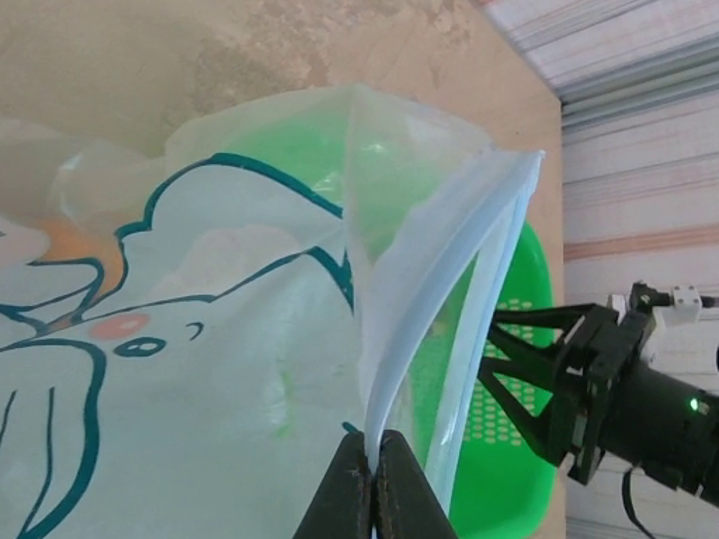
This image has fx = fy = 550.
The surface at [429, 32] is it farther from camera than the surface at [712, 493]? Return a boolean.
True
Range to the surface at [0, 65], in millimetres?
275 mm
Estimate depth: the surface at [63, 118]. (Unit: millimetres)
296 mm
